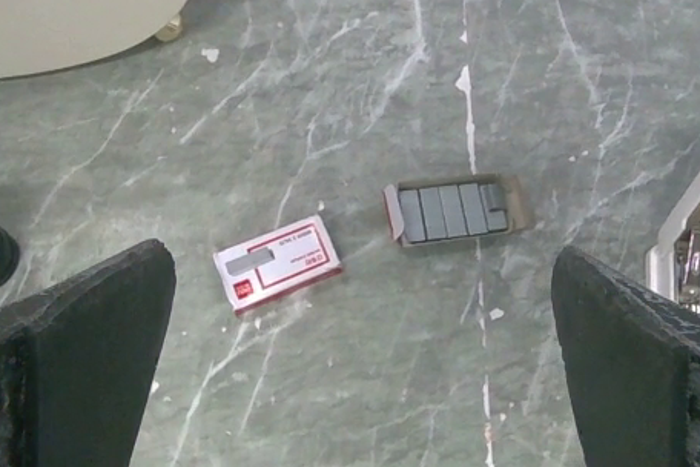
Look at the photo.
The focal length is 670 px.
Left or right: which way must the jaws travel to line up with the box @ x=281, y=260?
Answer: left
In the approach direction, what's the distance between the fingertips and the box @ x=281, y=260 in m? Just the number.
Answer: 0.130
